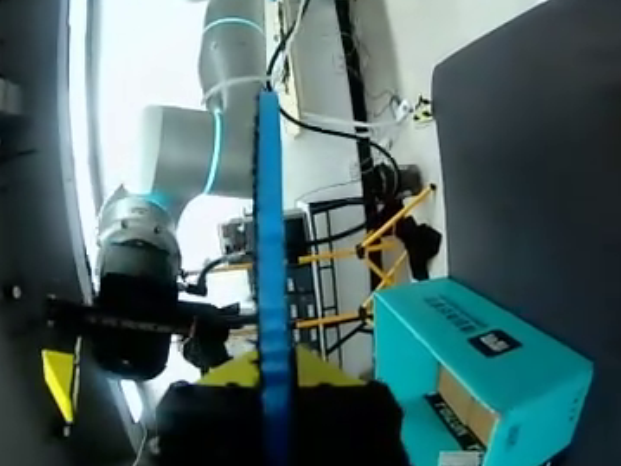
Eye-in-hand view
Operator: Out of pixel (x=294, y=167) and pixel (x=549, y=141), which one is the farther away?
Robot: Pixel (x=294, y=167) is further.
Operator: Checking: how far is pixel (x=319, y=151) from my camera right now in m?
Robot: Pixel (x=319, y=151) sits about 3.07 m away.
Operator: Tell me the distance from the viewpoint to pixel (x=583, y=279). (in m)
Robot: That's 0.34 m.
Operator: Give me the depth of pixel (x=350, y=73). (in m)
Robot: The depth is 3.06 m.
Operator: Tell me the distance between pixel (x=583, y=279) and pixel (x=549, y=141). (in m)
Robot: Just about 0.17 m.
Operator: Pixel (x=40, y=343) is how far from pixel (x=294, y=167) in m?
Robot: I get 2.90 m.
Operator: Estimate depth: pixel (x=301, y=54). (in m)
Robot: I'd estimate 2.96 m.
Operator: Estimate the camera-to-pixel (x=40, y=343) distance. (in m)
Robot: Maybe 2.61 m.
